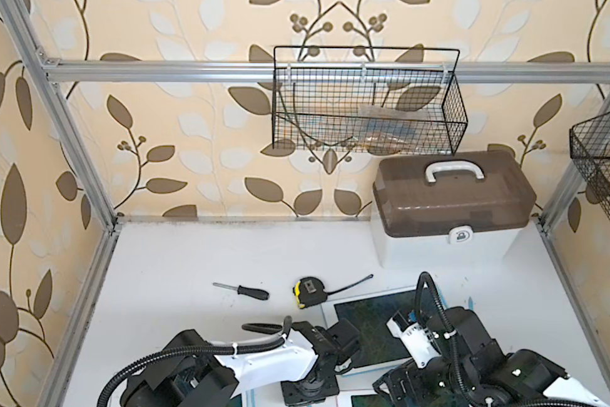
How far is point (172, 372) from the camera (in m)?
0.514
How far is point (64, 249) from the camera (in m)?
1.071
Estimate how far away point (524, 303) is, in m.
1.059
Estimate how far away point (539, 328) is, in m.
1.023
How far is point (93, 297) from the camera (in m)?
1.104
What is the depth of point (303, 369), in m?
0.649
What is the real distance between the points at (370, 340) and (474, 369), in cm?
41.5
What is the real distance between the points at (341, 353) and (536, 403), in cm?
31.0
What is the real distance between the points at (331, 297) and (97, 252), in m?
0.644
